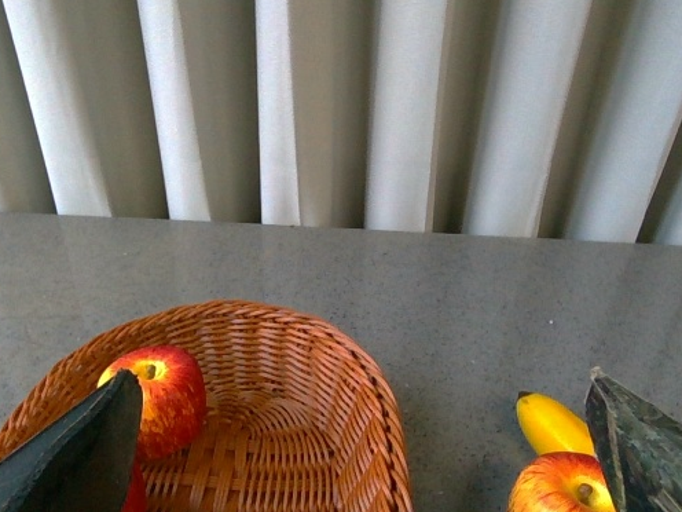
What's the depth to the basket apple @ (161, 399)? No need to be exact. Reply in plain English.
33 cm or so.

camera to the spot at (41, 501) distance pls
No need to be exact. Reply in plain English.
That's 7 cm.

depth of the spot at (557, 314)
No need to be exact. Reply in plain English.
Looks like 55 cm.

